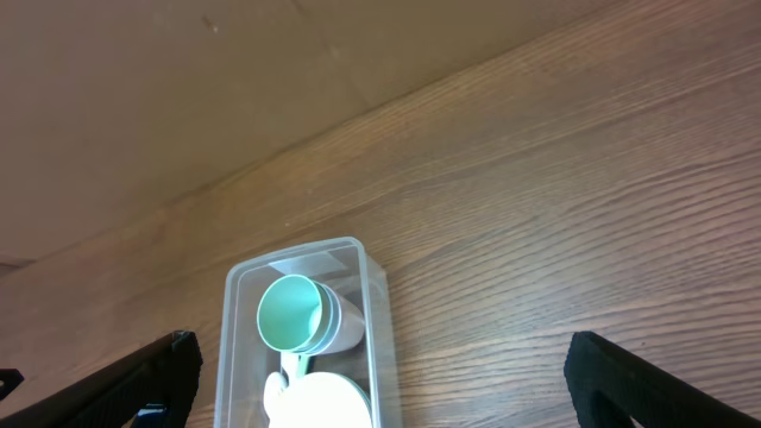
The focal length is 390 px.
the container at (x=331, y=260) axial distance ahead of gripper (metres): 0.329
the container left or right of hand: left
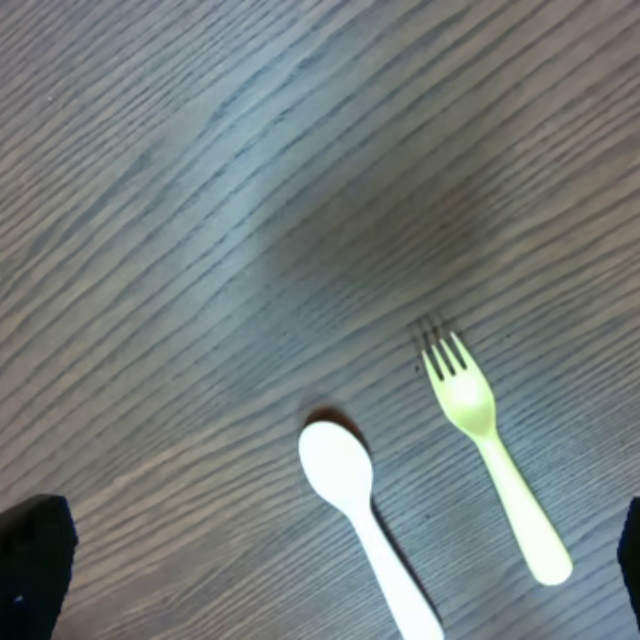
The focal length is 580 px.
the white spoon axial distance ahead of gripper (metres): 0.165
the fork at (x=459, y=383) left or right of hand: right
